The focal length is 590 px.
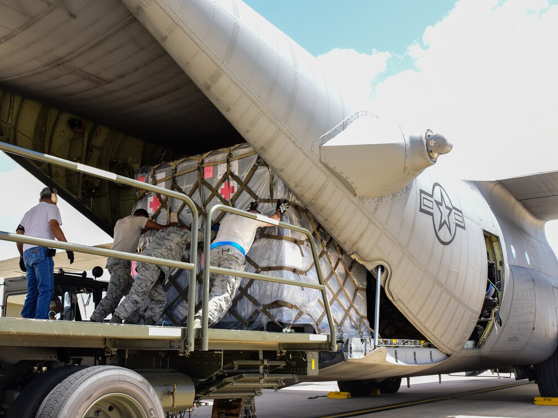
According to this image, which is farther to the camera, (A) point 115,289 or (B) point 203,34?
(A) point 115,289

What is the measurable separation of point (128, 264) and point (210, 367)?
2.35 metres

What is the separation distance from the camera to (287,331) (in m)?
6.11

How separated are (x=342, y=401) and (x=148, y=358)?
27.5 ft

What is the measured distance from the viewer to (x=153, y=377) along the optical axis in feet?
16.9

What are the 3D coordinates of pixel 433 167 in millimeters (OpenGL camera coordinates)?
(2392, 654, -9242)

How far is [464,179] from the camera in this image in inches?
438

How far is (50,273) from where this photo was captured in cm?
627

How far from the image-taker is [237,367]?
19.9ft

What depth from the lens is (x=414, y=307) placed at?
26.6 ft

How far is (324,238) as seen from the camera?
755 centimetres

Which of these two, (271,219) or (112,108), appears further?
(112,108)

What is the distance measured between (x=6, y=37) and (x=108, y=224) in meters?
3.52

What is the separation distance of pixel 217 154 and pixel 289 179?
1.42 meters

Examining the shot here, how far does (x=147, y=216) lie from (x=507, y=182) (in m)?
7.29

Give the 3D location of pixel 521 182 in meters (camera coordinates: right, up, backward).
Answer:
(4.69, 0.53, -11.68)

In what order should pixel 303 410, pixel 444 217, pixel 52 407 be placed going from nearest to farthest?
pixel 52 407
pixel 444 217
pixel 303 410

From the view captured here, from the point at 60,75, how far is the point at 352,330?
15.9ft

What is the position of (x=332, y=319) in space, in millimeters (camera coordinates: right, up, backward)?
(566, -1174, -6358)

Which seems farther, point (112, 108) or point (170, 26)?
point (112, 108)

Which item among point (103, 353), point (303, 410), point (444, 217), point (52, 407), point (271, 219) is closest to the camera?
point (52, 407)

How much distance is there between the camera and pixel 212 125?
849cm

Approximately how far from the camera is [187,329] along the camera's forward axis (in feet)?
15.5
